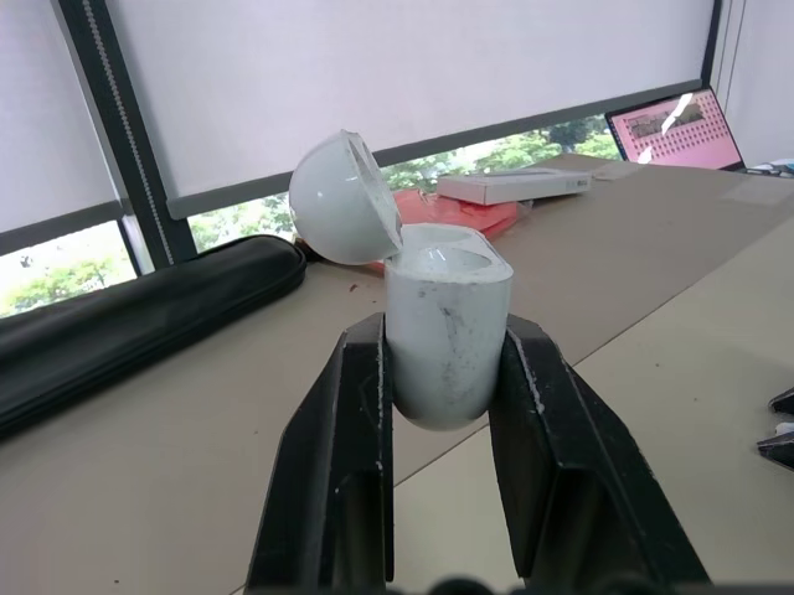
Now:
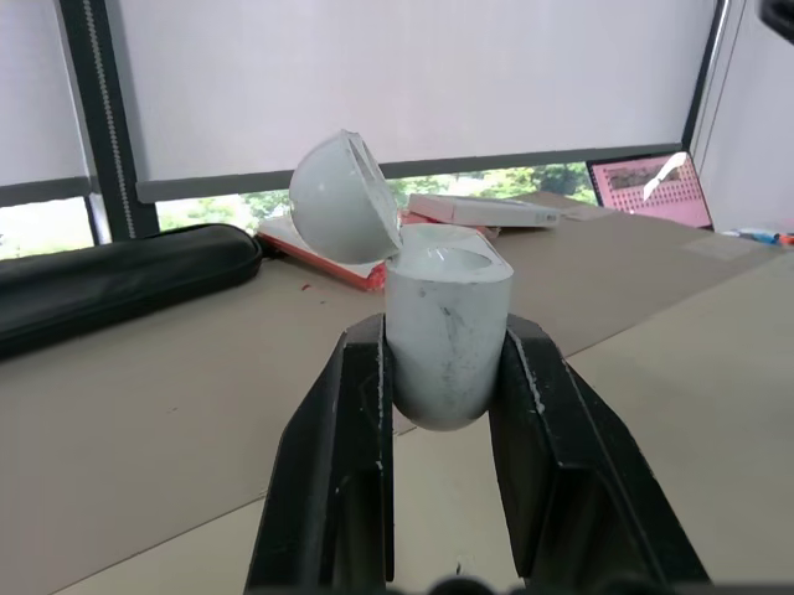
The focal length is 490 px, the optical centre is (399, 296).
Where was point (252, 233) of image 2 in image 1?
[292, 240]
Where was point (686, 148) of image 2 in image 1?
[707, 83]
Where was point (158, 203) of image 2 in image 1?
[190, 218]
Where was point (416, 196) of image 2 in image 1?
[443, 178]
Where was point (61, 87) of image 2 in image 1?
[83, 117]
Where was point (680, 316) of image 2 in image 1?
[735, 275]
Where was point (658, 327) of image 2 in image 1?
[714, 290]
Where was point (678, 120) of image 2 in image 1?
[695, 56]
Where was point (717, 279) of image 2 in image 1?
[766, 228]
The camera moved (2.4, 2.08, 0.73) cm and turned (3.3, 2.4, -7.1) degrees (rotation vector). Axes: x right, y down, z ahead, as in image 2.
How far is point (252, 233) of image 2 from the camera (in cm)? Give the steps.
Same point in image 1: (292, 240)
Lens distortion: small
With the camera's turn undone = (292, 240) rotated by (-3.3, -2.4, 7.1) degrees = (277, 254)
Shift in x = 277 - 252 = 25 px
Pixels from centre = 277 - 399 = -122 px
Depth = (focal length * move right - pixels from centre * move ahead) / shift = (490 * 2.4 - (-122) * 0.73) / 25 = (1176 - (-89.06)) / 25 = 1265.06 / 25 = 50.6 cm
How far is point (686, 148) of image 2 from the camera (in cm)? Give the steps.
Same point in image 1: (707, 83)
Lens distortion: small
With the camera's turn undone = (707, 83) rotated by (-3.3, -2.4, 7.1) degrees = (694, 157)
Shift in y = 157 - 148 = 9 px, too small to triangulate
Depth by eye ≈ 124.2 cm
